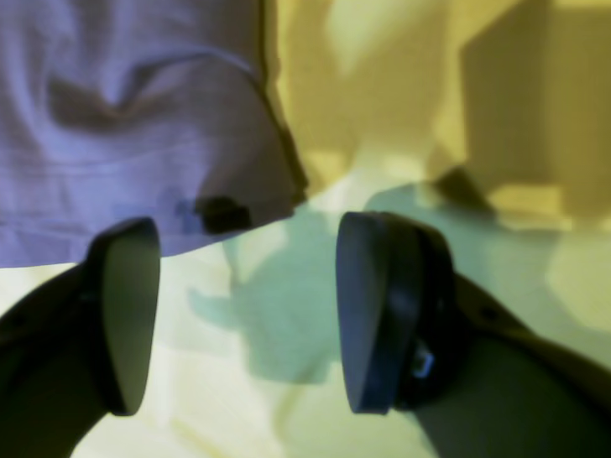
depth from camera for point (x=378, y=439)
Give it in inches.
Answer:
6.4 inches
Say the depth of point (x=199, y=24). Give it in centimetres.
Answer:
12.7 centimetres
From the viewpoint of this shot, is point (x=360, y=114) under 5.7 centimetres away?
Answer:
no
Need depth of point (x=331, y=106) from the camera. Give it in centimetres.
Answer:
13.2 centimetres
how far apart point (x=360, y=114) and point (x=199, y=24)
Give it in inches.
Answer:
2.0 inches
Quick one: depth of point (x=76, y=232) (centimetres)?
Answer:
15.9 centimetres
